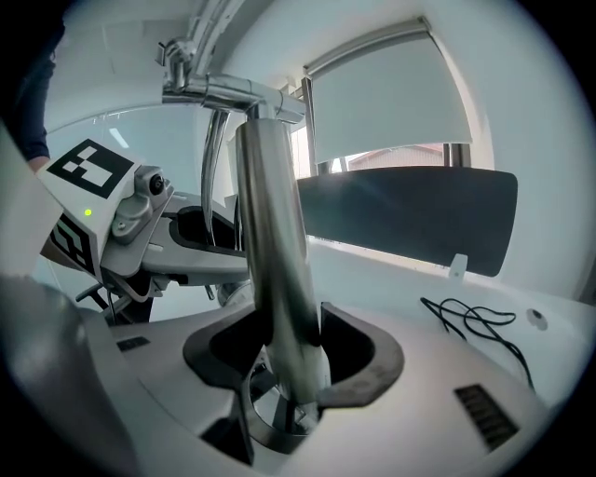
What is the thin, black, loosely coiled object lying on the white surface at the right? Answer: A black cable.
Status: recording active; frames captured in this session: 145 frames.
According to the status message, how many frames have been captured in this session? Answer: 145 frames.
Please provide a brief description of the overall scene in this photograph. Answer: A wide-angle view from a gripper shows a shiny metal pole standing between two dark, curved jaws. A second device bearing black-and-white square markers is visible on the left. In the background are a window with a roller blind, a dark panel and a white surface with a black cable on it.
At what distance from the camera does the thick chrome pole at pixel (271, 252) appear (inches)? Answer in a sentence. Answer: The camera is 2.6 inches from the thick chrome pole at pixel (271, 252).
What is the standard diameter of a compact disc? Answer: 120 millimetres.
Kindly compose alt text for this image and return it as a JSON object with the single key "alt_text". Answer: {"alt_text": "Fisheye view of a gripper with dark jaws around a shiny metal pole, with a marker-covered device to the left and a window behind."}
